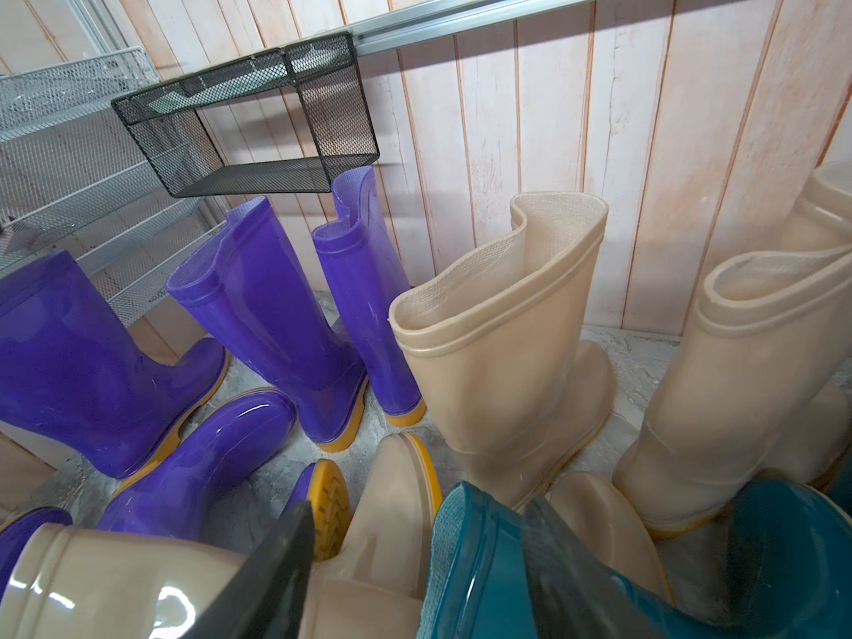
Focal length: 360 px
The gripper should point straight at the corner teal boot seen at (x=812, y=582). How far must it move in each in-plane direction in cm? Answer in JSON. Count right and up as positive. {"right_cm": 24.3, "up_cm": -15.1}
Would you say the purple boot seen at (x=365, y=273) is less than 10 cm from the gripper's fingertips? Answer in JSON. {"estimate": false}
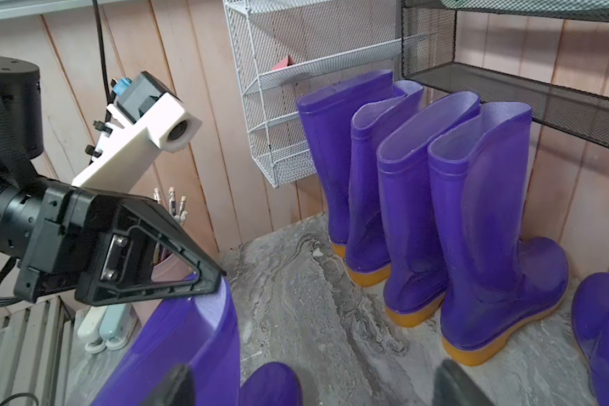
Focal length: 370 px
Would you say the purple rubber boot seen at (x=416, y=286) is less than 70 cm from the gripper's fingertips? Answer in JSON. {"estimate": true}
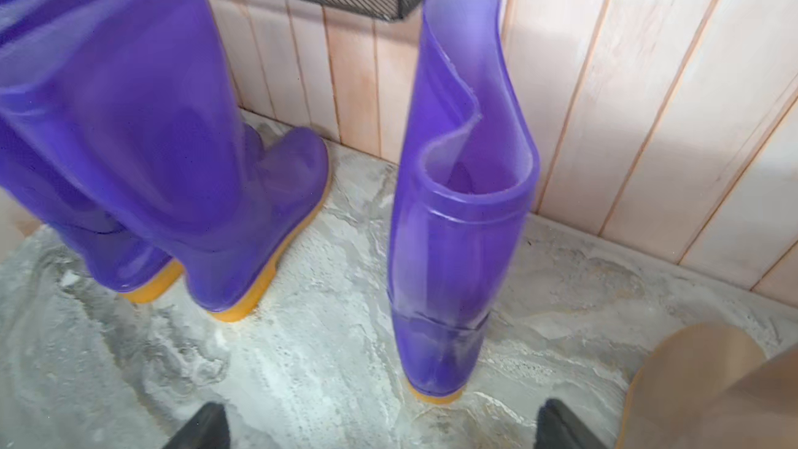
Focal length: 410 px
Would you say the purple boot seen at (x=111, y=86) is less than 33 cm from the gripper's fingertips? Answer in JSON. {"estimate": true}
